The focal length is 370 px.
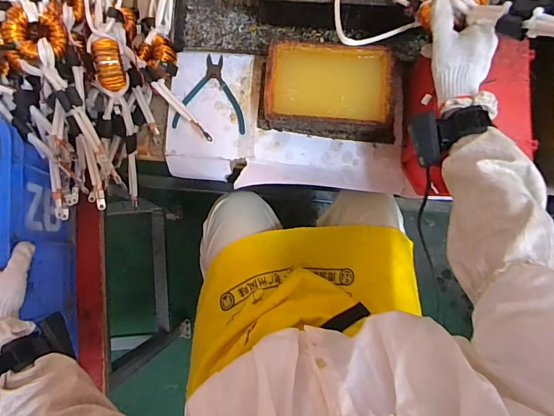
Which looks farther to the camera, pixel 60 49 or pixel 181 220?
pixel 181 220

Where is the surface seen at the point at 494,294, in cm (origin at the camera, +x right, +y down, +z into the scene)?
(20.0, 8.0, 34.8)

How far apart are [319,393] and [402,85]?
0.545 meters

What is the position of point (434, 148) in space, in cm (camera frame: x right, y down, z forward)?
(20.3, -7.6, 48.8)

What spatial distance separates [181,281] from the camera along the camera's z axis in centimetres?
135.0

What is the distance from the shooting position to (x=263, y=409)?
0.920 feet

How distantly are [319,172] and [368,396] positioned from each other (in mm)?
397

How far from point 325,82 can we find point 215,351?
1.537ft

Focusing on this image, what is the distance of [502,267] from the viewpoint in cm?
35.1

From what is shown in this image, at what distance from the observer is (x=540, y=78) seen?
0.685m

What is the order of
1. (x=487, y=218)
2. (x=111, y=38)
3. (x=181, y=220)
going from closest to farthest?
(x=487, y=218) < (x=111, y=38) < (x=181, y=220)

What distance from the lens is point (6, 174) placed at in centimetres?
51.5

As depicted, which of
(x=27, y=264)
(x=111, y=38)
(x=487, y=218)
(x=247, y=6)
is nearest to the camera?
(x=487, y=218)

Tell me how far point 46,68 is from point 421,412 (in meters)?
0.612

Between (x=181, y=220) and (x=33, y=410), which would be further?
(x=181, y=220)

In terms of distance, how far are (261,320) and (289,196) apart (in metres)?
0.730

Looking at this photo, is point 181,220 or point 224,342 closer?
point 224,342

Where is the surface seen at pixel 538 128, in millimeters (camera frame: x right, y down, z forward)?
(488, -148, 711)

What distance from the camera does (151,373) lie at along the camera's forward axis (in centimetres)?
91.6

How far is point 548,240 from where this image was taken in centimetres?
35.4

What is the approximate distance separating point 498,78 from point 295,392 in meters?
0.521

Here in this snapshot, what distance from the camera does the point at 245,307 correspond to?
0.607 metres

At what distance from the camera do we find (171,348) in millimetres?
1025
